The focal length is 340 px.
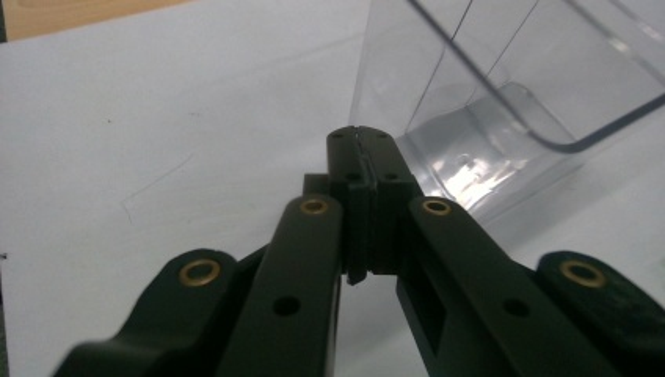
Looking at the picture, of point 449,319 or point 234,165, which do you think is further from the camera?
point 234,165

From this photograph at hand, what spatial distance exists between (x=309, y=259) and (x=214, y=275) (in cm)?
1.8

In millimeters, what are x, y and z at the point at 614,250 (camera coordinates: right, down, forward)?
(134, 29, 161)

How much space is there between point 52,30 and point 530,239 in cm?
28.9

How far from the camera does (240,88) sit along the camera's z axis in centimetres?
18.3

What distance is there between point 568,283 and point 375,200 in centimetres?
4.4

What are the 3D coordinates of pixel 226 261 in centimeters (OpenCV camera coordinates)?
(-2.1, 1.4, 6.6)

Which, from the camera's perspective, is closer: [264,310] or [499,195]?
[264,310]

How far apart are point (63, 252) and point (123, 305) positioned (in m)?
0.036

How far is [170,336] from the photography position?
50mm

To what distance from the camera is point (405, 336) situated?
13.8 centimetres

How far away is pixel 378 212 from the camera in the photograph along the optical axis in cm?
8.9

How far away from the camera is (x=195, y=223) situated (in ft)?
0.493

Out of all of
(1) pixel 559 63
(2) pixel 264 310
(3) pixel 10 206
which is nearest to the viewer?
(2) pixel 264 310

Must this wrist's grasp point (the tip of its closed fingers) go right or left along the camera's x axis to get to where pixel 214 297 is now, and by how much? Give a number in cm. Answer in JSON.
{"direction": "left", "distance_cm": 2.5}

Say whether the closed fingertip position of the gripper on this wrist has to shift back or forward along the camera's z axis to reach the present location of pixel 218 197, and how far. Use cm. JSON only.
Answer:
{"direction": "forward", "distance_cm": 4.9}

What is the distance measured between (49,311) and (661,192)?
11.40 inches

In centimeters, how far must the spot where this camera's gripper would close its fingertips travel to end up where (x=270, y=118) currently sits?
8.4

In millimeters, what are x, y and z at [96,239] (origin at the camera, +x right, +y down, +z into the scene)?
(-101, 22, 144)

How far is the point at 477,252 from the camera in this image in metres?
0.066

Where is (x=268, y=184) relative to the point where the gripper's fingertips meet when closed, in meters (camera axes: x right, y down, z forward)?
(-0.035, 0.003, 0.053)

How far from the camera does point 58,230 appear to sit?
14.4 centimetres

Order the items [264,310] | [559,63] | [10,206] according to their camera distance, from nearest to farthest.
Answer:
[264,310]
[10,206]
[559,63]

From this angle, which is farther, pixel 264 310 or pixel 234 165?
pixel 234 165

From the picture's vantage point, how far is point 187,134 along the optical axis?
0.169 metres

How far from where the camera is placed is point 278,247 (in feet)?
0.222

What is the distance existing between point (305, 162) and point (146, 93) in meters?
0.092
